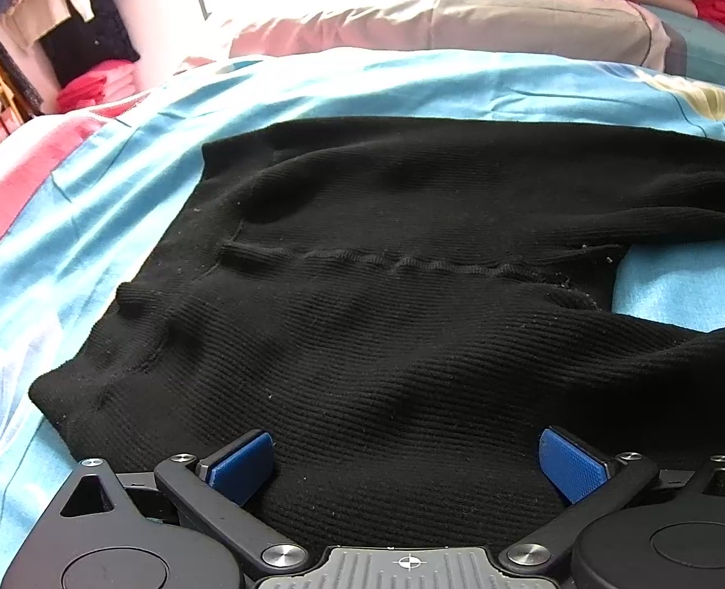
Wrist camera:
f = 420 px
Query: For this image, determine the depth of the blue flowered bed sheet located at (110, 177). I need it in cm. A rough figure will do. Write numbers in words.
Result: thirty-five centimetres
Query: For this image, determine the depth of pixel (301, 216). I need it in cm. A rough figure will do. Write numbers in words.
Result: twenty-five centimetres
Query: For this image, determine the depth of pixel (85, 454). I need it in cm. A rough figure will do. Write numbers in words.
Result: fourteen centimetres
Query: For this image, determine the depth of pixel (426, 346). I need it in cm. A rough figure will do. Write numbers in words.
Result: seventeen centimetres
